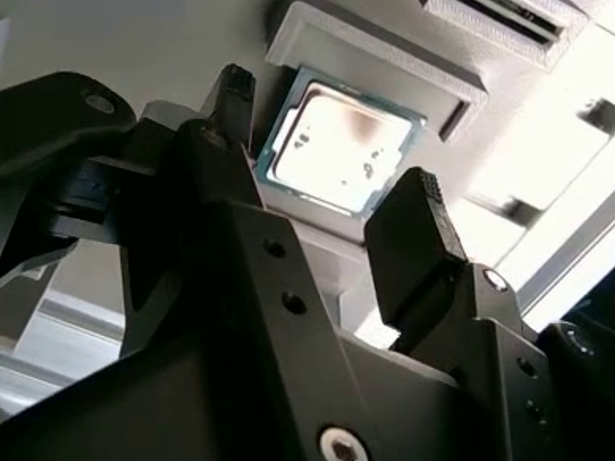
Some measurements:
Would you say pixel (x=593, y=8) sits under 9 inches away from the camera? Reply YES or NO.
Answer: YES.
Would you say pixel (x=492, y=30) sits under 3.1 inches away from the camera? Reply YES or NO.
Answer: NO.
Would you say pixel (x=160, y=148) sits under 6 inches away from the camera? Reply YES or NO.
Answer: YES.
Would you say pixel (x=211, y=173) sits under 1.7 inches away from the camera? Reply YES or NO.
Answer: NO.
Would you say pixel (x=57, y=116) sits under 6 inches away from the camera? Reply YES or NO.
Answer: YES.
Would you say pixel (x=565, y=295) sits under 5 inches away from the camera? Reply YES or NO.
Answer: NO.
